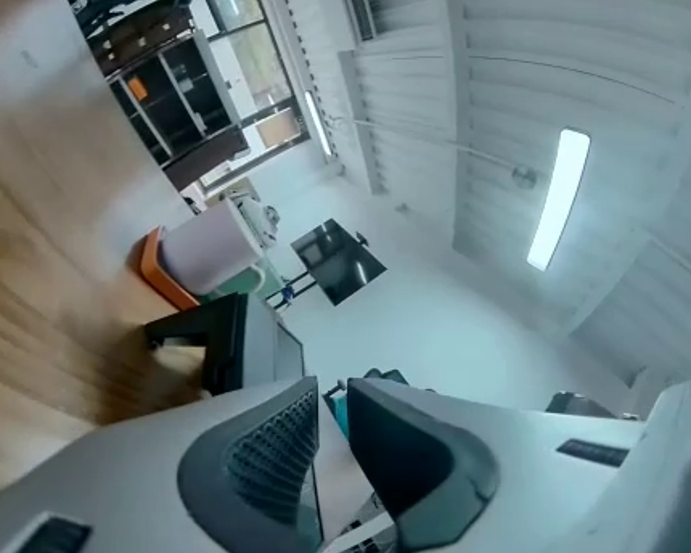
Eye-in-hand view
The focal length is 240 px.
The distance between the lens and point (428, 227) is 3.3 m.
The scene depth at point (388, 357) is 2.4 m.
Comparing point (561, 179) with the phone at (217, 341), the nearer to the camera is the phone at (217, 341).
Relative to the camera, point (452, 132) sits at a depth of 1.9 m.
From the phone at (217, 341) to point (351, 45) it is 3.1 m.
